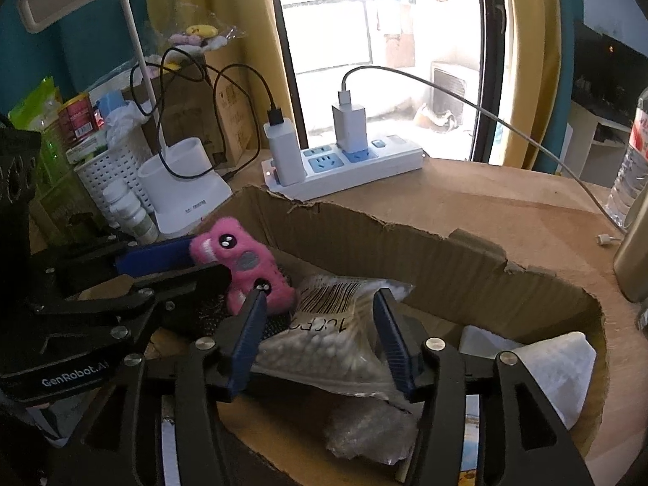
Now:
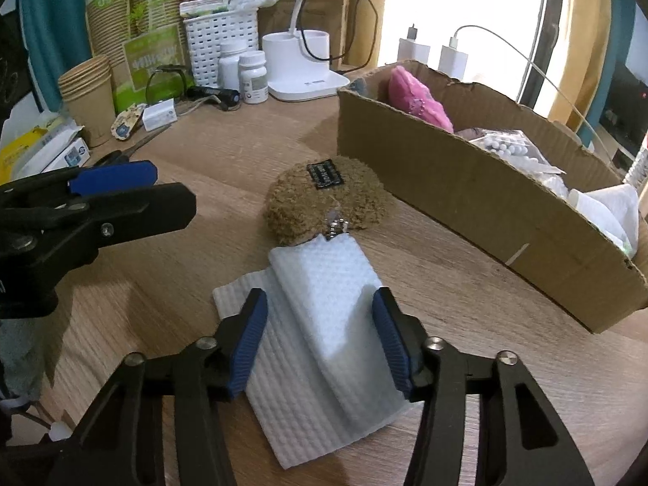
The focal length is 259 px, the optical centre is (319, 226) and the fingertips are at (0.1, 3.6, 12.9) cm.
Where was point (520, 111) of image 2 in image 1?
[388, 228]
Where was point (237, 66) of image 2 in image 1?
[122, 213]
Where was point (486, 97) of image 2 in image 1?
[339, 217]
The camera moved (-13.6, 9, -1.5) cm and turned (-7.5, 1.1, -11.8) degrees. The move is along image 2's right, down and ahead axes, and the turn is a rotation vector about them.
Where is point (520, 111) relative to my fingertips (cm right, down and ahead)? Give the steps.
Same point in image 1: (388, 228)
Lens distortion: too large to triangulate
Depth by eye ≈ 15.6 cm
Right of the camera ≈ 17.3 cm
Down from the camera ≈ -10.0 cm
From the fingertips = (right, down, depth) - fingertips = (17.3, -10.0, 15.6) - (0.1, 3.6, 12.9) = (17.2, -13.6, 2.7) cm
Between the fingers? no
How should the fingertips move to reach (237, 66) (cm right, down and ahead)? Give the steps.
Same point in image 1: (122, 213)
Lens distortion: too large to triangulate
Depth by eye ≈ 24.9 cm
Right of the camera ≈ -9.5 cm
Down from the camera ≈ -18.6 cm
From the fingertips = (right, down, depth) - fingertips = (-9.5, -18.6, 24.9) - (0.1, 3.6, 12.9) = (-9.6, -22.2, 12.0) cm
Between the fingers? no
